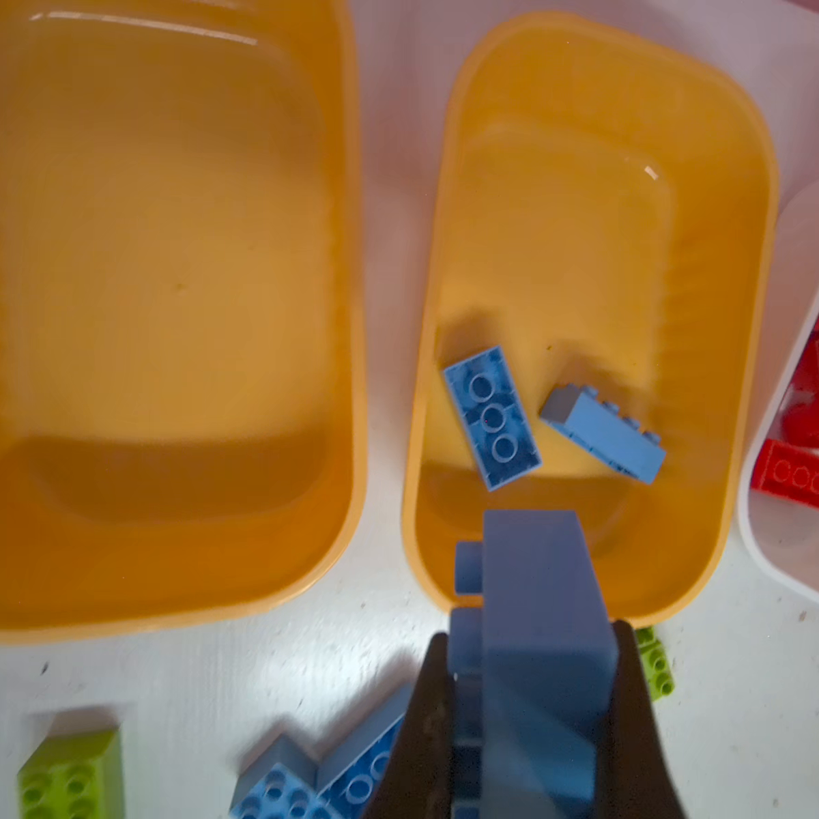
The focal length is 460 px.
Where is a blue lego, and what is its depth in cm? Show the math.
Position in the image: (481, 385)
Edges: (470, 357), (516, 479)
Apparent size = sqrt((516 - 470)^2 + (479 - 357)^2) = 130 px
Actual size ≈ 6.4 cm
Depth = focal length * actual size / apparent size = 460 * 6.4 / 130 = 22.6 cm
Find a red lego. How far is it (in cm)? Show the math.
Position in the image: (800, 476)
Edges: (791, 500), (806, 451)
Apparent size = sqrt((806 - 791)^2 + (500 - 451)^2) = 51 px
Actual size ≈ 3.1 cm
Depth = focal length * actual size / apparent size = 460 * 3.1 / 51 = 28.0 cm
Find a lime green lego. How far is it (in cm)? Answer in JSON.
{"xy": [72, 777], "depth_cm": 20.7}
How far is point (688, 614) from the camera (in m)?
0.310
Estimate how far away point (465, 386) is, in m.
0.234
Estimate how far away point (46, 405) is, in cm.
20.6
